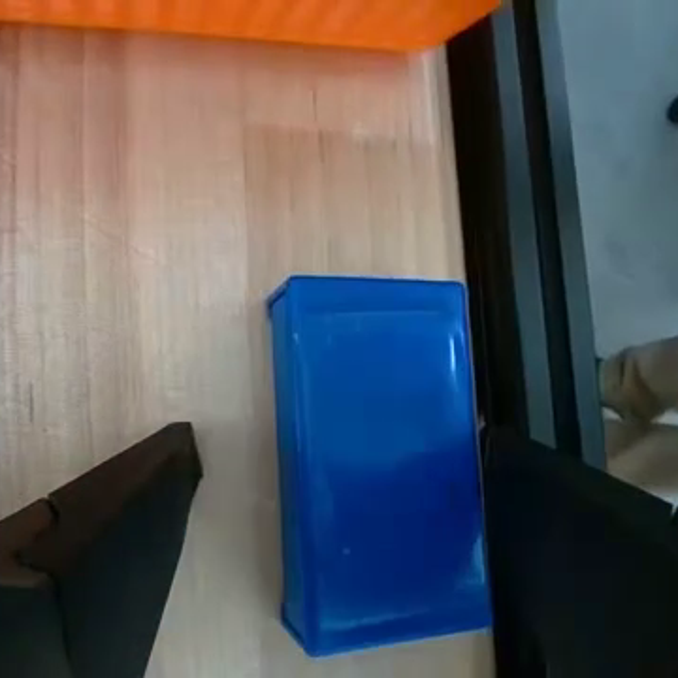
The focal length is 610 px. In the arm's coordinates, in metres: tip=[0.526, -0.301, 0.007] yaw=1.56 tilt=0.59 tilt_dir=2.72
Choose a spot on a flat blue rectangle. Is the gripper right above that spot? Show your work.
Flat blue rectangle: pixel (381, 462)
Spot straight below the gripper: (334, 451)
Gap right in the picture ≈ 0.004 m
Gap up in the picture ≈ -0.002 m
Picture right, in the arm's axes = (cos(yaw), sin(yaw)) = (cos(1.56), sin(1.56)) = (0.011, 1.000)
Picture up, in the arm's axes = (-sin(yaw), cos(yaw)) = (-1.000, 0.011)
Move = gap right * picture right + gap up * picture up = 0.004 * (0.011, 1.000) + (-0.002) * (-1.000, 0.011) = (0.002, 0.004) m
Goal = tip + move = (0.526, -0.301) + (0.002, 0.004) = (0.528, -0.297) m
Length of the move = sqrt(0.002^2 + 0.004^2) = 0.004 m
Lined up (within 0.02 m)? 0.004 < 0.02, so yes
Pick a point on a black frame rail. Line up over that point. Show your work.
Black frame rail: pixel (522, 283)
Spot straight below the gripper: (334, 451)
Gap right in the picture ≈ 0.043 m
Gap up in the picture ≈ 0.034 m
Picture right, in the arm's axes = (cos(yaw), sin(yaw)) = (cos(1.56), sin(1.56)) = (0.011, 1.000)
Picture up, in the arm's axes = (-sin(yaw), cos(yaw)) = (-1.000, 0.011)
Move = gap right * picture right + gap up * picture up = 0.043 * (0.011, 1.000) + 0.034 * (-1.000, 0.011) = (-0.034, 0.043) m
Goal = tip + move = (0.526, -0.301) + (-0.034, 0.043) = (0.492, -0.258) m
Length of the move = sqrt((-0.034)^2 + 0.043^2) = 0.055 m
Already lined up (within 0.02 m)? 0.055 >= 0.02, so no
